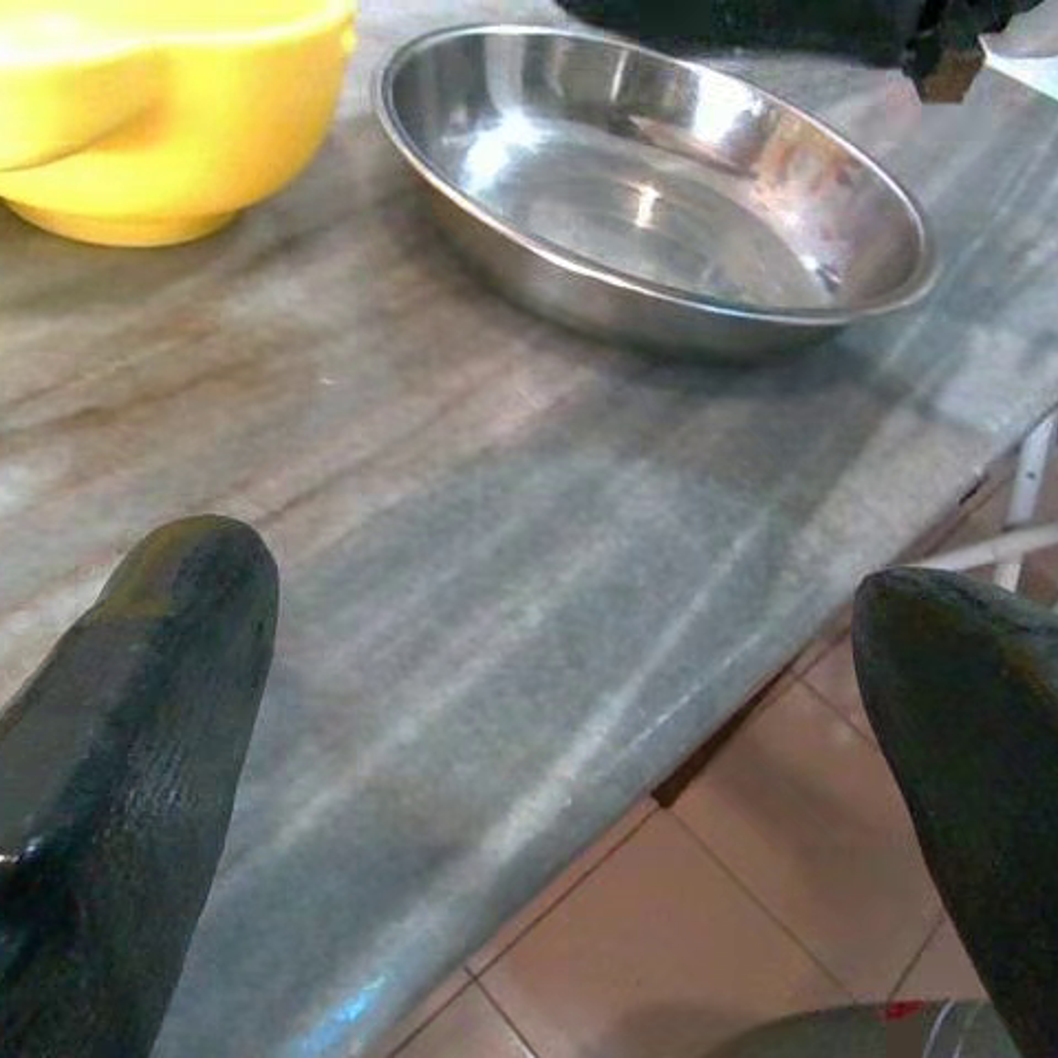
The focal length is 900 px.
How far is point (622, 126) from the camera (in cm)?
29.4
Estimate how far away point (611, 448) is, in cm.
20.3
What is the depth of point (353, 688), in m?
0.15
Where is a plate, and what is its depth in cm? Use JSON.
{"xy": [655, 190], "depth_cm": 28.5}
